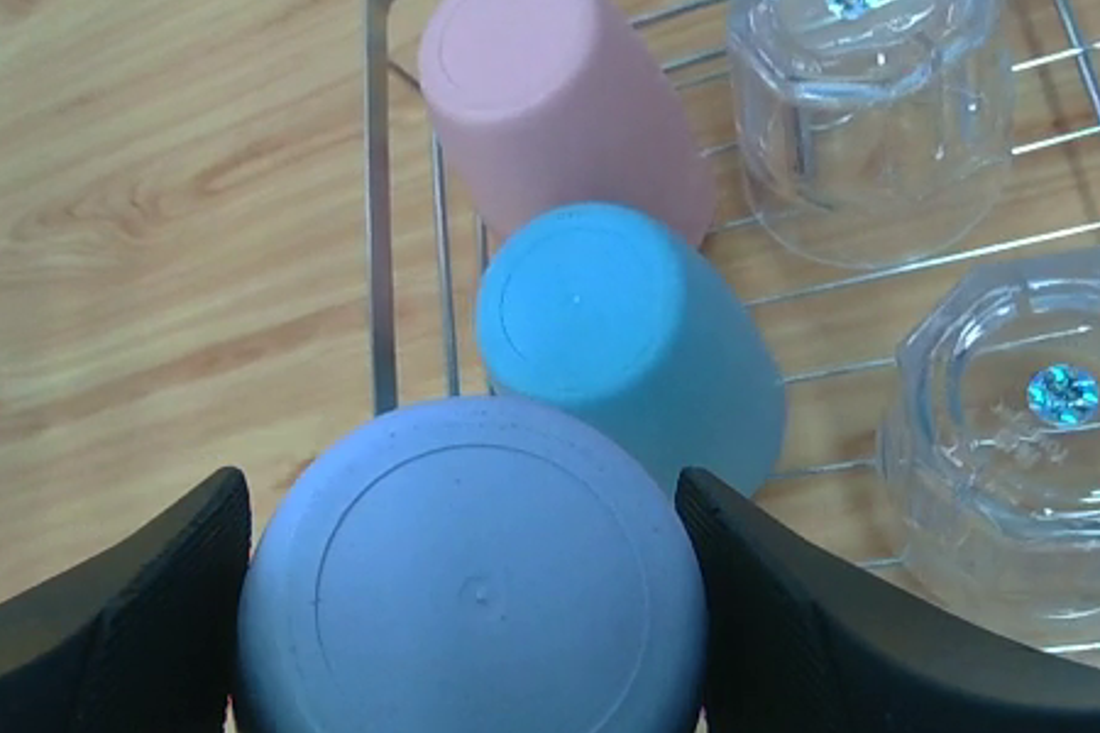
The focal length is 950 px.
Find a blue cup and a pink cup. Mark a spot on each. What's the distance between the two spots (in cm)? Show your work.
Blue cup: pixel (607, 321), depth ≈ 21.5 cm
Pink cup: pixel (553, 106), depth ≈ 24.2 cm
Difference in the image plane ≈ 5.7 cm
Depth difference = 24.2 - 21.5 = 2.7 cm
Total distance = √(difference in the image plane² + depth difference²) = √(5.7² + 2.7²) = 6.3 cm
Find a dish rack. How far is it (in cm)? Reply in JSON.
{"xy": [1086, 174], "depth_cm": 31.1}
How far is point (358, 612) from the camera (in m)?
0.105
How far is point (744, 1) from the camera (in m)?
0.245
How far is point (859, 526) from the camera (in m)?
0.305
